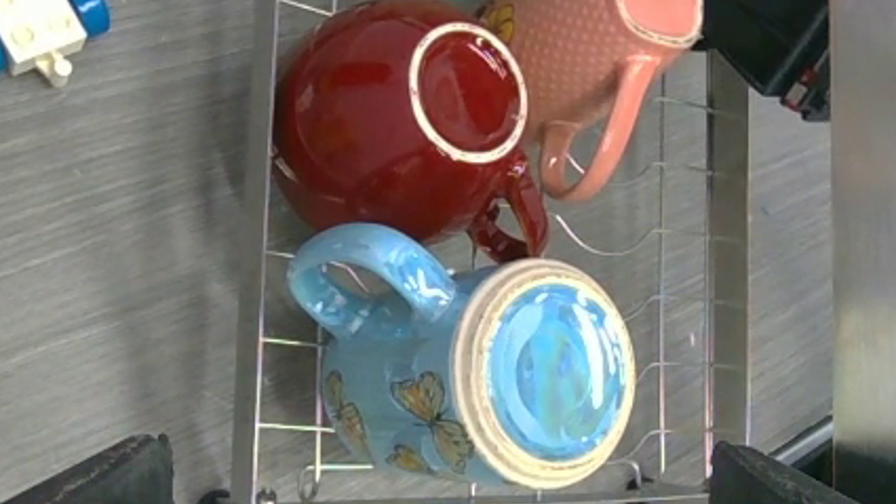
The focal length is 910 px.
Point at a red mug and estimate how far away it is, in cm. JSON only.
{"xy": [399, 108], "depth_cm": 34.8}
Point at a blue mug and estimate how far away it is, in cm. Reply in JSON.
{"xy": [481, 376], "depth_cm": 31.5}
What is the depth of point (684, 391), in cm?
58.5
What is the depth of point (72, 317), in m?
0.402
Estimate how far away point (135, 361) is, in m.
0.415
